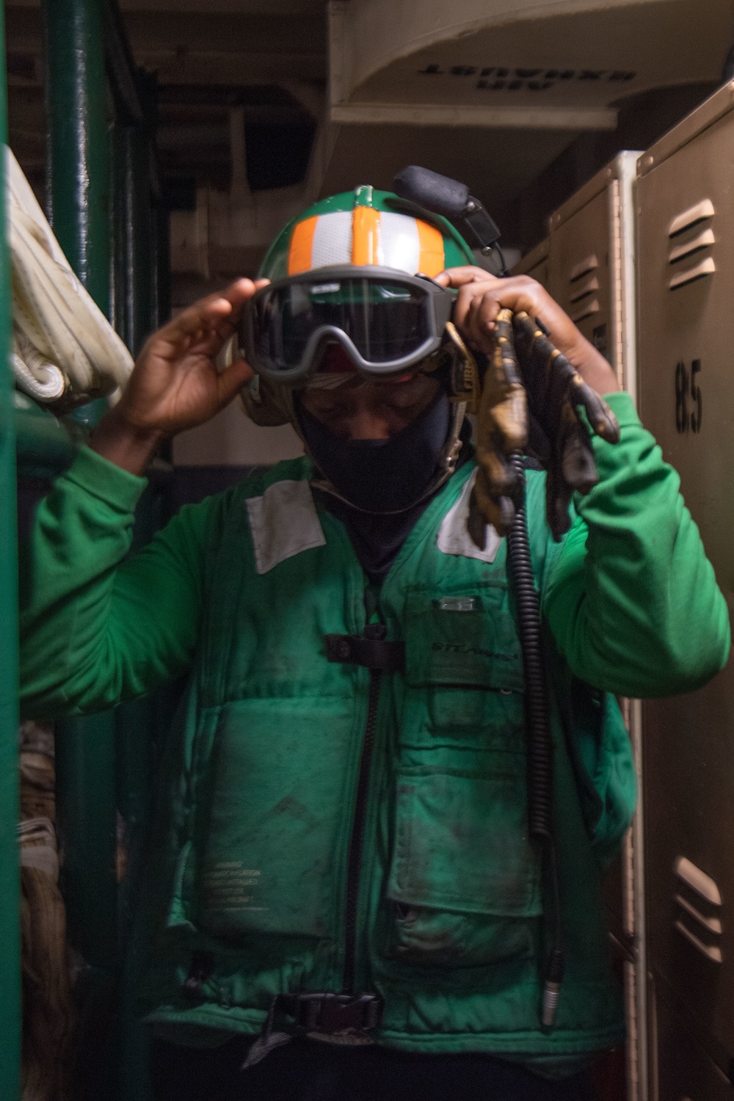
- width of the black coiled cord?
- approx. 1.6 centimeters
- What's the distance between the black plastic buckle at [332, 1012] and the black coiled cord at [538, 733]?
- approx. 30.0 centimeters
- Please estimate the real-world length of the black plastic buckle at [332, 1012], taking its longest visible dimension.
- approx. 8.9 centimeters
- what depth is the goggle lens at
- approx. 116.6 centimeters
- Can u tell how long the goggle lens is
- approx. 15.7 centimeters
